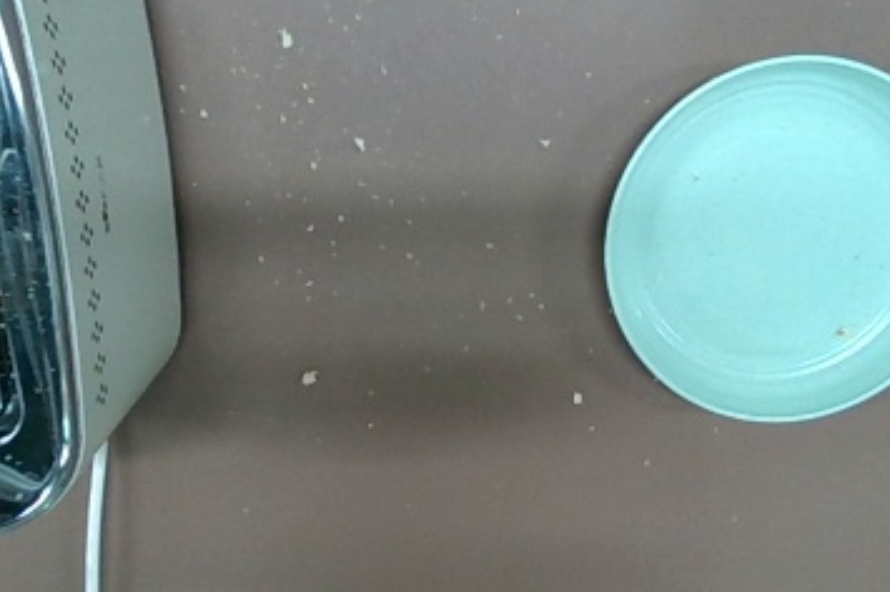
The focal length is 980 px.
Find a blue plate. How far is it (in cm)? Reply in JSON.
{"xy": [790, 232], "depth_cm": 53.1}
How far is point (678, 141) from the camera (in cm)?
51.4
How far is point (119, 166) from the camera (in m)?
0.419
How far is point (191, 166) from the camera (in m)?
0.516
